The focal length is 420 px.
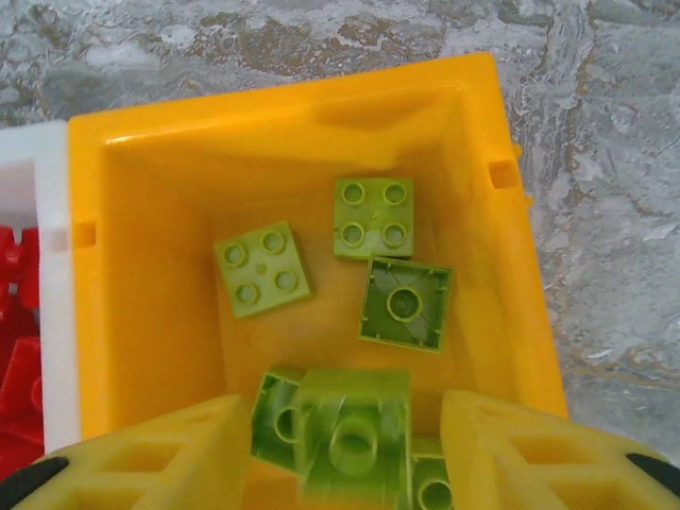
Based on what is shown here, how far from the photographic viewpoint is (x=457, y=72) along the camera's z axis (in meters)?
0.111

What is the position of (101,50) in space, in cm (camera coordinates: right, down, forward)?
(-12.0, -10.3, 20.6)

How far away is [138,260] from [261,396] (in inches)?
2.70

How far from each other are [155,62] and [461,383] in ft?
0.678

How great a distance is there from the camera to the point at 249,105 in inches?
4.45

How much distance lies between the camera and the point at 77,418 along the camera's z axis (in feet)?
0.346

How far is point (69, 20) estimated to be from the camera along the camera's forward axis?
20.9 centimetres

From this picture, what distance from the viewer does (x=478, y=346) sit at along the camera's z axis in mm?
135

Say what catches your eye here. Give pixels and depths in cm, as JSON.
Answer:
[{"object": "lime green brick", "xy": [356, 436], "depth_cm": 12.8}]

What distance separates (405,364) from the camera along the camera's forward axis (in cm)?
17.4

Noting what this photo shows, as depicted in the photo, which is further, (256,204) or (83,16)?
(83,16)

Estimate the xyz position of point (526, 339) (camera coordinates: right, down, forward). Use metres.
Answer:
(0.045, 0.021, 0.101)

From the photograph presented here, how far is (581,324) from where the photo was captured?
0.571 feet

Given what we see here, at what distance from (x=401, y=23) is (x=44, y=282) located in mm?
181

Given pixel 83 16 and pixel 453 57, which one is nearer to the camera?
pixel 453 57

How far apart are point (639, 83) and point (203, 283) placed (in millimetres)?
210

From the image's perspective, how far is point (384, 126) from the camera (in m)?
0.126
